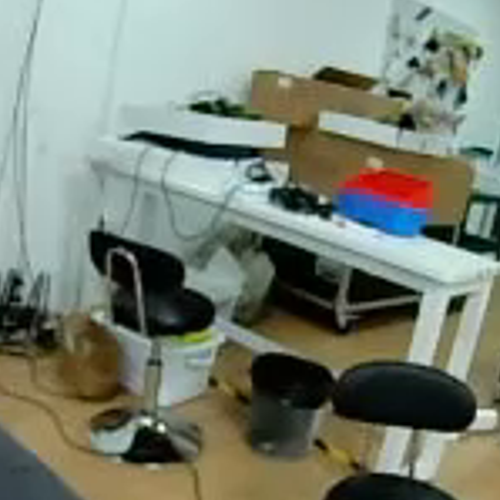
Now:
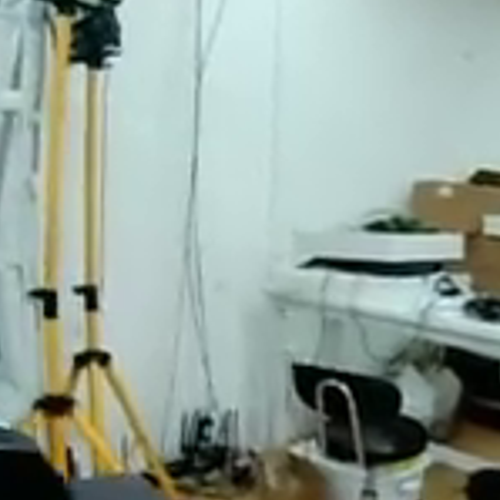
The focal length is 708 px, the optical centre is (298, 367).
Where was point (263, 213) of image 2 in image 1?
[99, 84]
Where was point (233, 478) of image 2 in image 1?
[37, 339]
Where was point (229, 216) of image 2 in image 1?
[62, 83]
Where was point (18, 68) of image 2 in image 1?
out of view
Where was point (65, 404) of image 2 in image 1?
out of view
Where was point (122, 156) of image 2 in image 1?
out of view
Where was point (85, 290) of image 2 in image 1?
out of view
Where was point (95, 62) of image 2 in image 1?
out of view
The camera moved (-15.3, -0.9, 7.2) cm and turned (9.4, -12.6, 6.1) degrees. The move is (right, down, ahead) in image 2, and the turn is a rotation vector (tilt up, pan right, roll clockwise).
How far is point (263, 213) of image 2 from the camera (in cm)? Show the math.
Same point in image 1: (99, 84)
Lens distortion: too large to triangulate
Depth by eye ≈ 273.8 cm
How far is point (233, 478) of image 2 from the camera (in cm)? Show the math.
Same point in image 1: (37, 339)
Lens distortion: too large to triangulate
Depth by eye ≈ 279.1 cm
